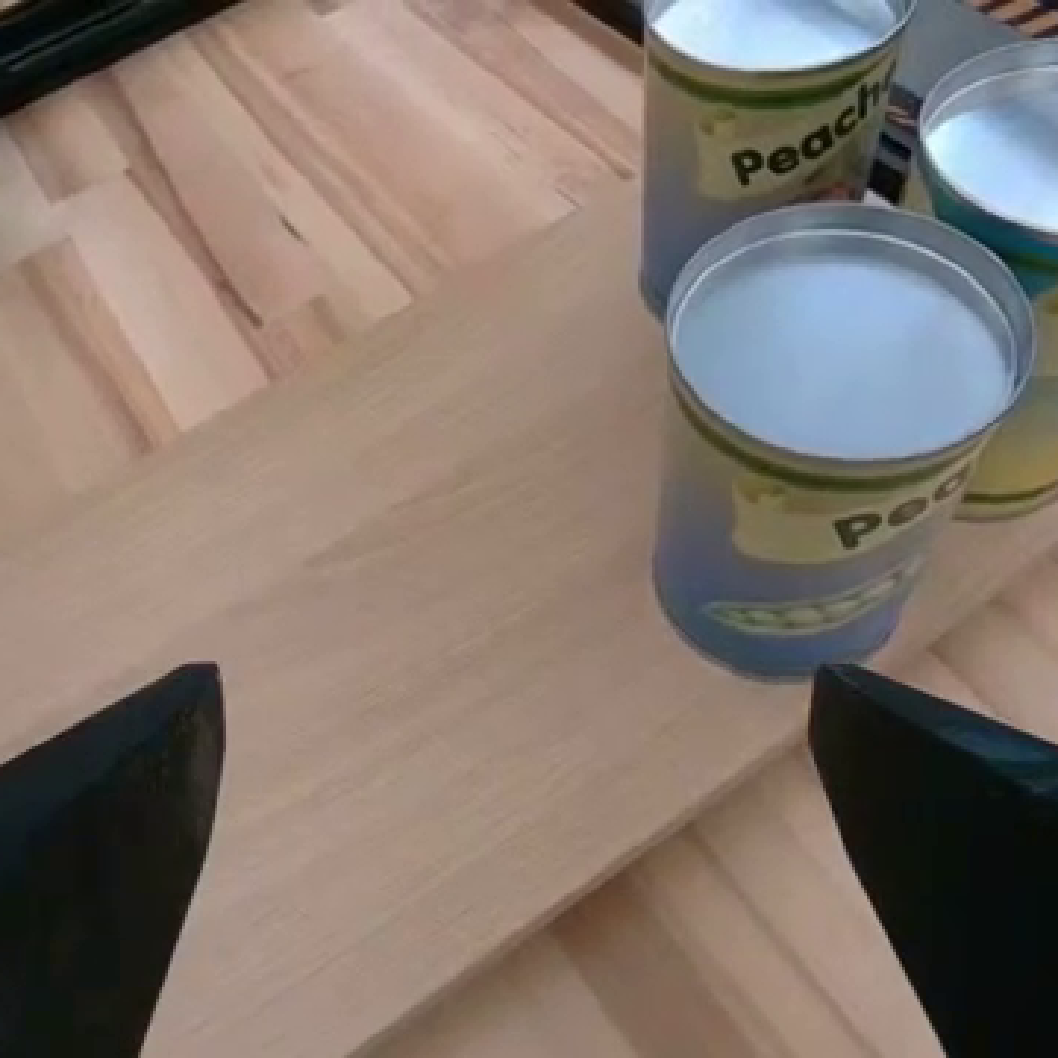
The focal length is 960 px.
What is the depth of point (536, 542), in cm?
28.4
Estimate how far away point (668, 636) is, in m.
0.262
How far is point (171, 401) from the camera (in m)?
0.402
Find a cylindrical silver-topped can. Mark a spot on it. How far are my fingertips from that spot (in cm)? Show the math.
Where the fingertips would meet: pixel (531, 697), depth ~ 10.9 cm
Cylindrical silver-topped can: pixel (765, 69), depth ~ 23.0 cm
Ahead = object depth - fingertip depth = 23.0 - 10.9 = 12.1 cm
Right of the fingertips ~ 6.9 cm
Down from the fingertips ~ -13.1 cm
Straight-line distance = sqrt(ahead**2 + right**2 + down**2) = sqrt(12.1**2 + 6.9**2 + (-13.1)**2) = 19.1 cm
